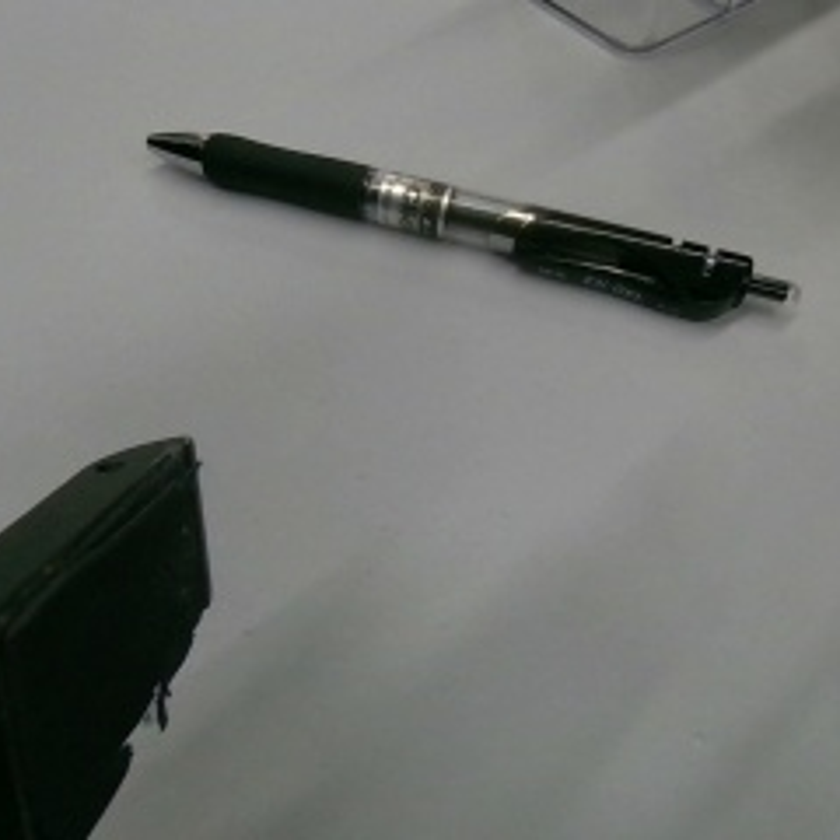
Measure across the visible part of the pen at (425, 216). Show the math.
Physical span: about 14.6 cm
Endpoints: (159, 153), (775, 300)
Span in the image = sqrt((775 - 159)^2 + (300 - 153)^2) = 633 px
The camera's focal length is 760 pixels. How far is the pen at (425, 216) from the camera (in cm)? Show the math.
Distance = focal length * physical span / span in the image = 760 * 14.6 / 633 = 17.5 cm
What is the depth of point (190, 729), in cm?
11.3
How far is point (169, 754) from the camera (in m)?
0.11
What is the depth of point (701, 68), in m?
0.22
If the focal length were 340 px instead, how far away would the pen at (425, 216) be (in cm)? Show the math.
Distance = focal length * physical span / span in the image = 340 * 14.6 / 633 = 7.8 cm
